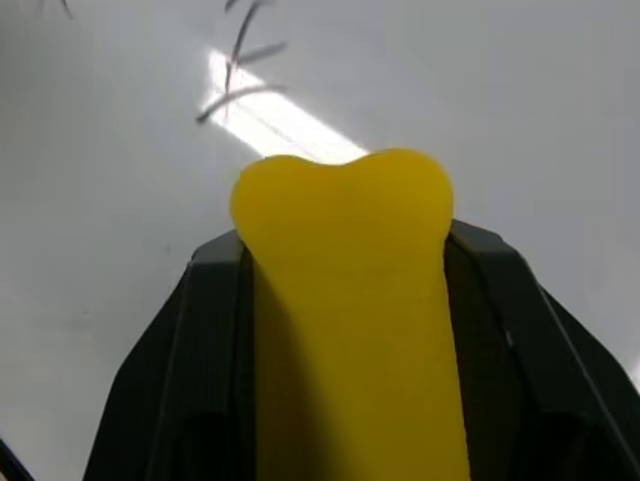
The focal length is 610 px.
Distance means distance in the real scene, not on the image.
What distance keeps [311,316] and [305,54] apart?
0.336 feet

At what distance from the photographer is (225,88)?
0.551 feet

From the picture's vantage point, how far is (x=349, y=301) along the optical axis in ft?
0.283

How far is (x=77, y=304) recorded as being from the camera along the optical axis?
163mm

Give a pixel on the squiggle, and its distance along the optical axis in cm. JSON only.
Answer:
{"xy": [245, 48], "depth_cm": 17.0}

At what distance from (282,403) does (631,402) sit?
0.041m

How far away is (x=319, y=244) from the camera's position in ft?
0.291

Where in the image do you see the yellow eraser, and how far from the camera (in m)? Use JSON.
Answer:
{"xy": [342, 284], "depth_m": 0.087}

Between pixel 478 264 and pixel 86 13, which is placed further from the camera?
pixel 86 13

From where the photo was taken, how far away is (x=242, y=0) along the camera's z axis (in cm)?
17.3

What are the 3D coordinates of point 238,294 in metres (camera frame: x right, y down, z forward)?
(-0.010, 0.007, 0.077)

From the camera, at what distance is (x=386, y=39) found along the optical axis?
164mm

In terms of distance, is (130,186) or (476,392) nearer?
(476,392)

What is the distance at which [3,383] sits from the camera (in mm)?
160

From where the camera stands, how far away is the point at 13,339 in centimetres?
16.4

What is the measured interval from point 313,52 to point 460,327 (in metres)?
0.107

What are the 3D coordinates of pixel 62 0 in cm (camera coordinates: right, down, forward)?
(-8.4, -7.8, 18.5)
